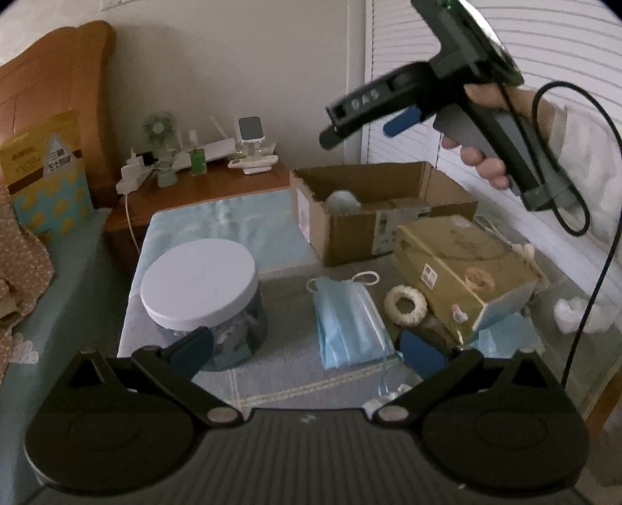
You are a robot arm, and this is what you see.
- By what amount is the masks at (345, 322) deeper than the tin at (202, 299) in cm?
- Estimated 3.7 cm.
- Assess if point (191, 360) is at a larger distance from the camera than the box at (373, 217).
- No
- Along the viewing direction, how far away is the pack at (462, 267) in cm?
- Depth: 22.9 cm.
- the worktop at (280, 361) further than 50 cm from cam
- No
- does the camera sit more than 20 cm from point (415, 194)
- Yes
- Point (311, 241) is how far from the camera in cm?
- I'd estimate 35.3 cm.
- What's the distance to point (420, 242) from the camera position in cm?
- Close to 26.6 cm.
